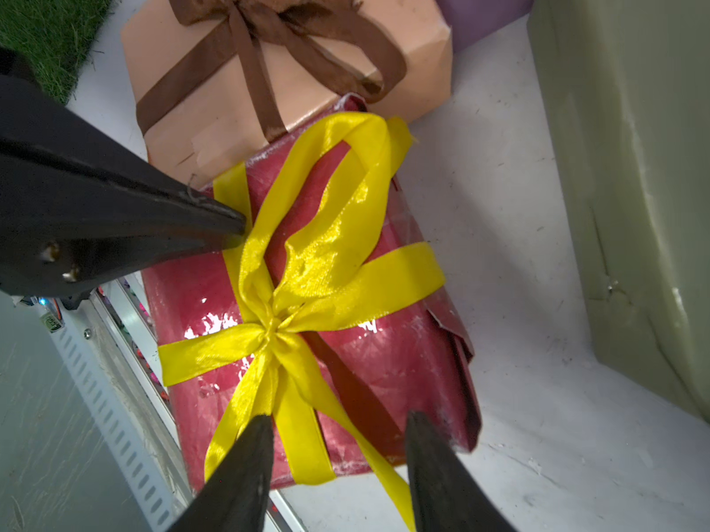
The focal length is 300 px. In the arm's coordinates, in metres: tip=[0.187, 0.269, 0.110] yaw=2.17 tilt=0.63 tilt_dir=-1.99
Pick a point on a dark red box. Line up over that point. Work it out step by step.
Dark red box: at (398, 363)
Going straight down, the gripper lands at: (356, 405)
Offset right in the picture ≈ 0.016 m
Offset up in the picture ≈ 0.017 m
Picture right, in the arm's axes = (cos(yaw), sin(yaw)) = (cos(2.17), sin(2.17)) = (-0.564, 0.826)
Picture up, in the arm's axes = (-sin(yaw), cos(yaw)) = (-0.826, -0.564)
Move = offset right × picture right + offset up × picture up = 0.016 × (-0.564, 0.826) + 0.017 × (-0.826, -0.564) = (-0.023, 0.004) m
Target = tip + move = (0.187, 0.269) + (-0.023, 0.004) = (0.164, 0.273) m
Length of the move = √((-0.023)² + 0.004²) = 0.023 m
Lined up before the move (within 0.02 m)? 0.023 ≥ 0.02, so no
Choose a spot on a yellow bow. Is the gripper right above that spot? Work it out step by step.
Yellow bow: at (271, 329)
Going straight down, the gripper lands at: (356, 405)
Offset right in the picture ≈ -0.034 m
Offset up in the picture ≈ 0.026 m
Picture right, in the arm's axes = (cos(yaw), sin(yaw)) = (cos(2.17), sin(2.17)) = (-0.564, 0.826)
Picture up, in the arm's axes = (-sin(yaw), cos(yaw)) = (-0.826, -0.564)
Move = offset right × picture right + offset up × picture up = -0.034 × (-0.564, 0.826) + 0.026 × (-0.826, -0.564) = (-0.002, -0.043) m
Target = tip + move = (0.187, 0.269) + (-0.002, -0.043) = (0.185, 0.226) m
Length of the move = √((-0.002)² + (-0.043)²) = 0.043 m
Lined up (within 0.02 m)? 0.043 ≥ 0.02, so no
